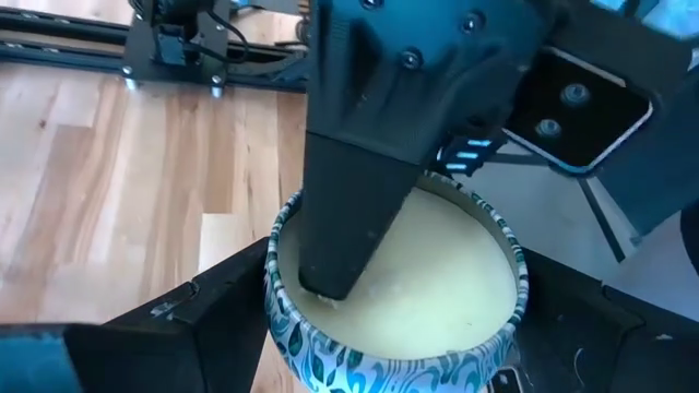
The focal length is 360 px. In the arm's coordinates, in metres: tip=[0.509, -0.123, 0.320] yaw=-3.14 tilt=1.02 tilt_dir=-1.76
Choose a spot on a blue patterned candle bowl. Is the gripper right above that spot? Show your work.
Blue patterned candle bowl: at (333, 369)
Where the gripper would land: (384, 261)
Gap right in the image ~ -0.018 m
Gap up in the image ~ -0.035 m
Image right, in the arm's axes = (cos(yaw), sin(yaw)) = (cos(-3.14), sin(-3.14)) = (-1.000, -0.002)
Image up, in the arm's axes = (-sin(yaw), cos(yaw)) = (0.002, -1.000)
Move = gap right * image right + gap up * image up = -0.018 * (-1.000, -0.002) + (-0.035) * (0.002, -1.000) = (0.018, 0.035) m
Target = tip + move = (0.509, -0.123) + (0.018, 0.035) = (0.527, -0.088) m
Distance to move = sqrt(0.018**2 + 0.035**2) = 0.039 m
Lined up (within 0.02 m)? 0.039 >= 0.02, so no
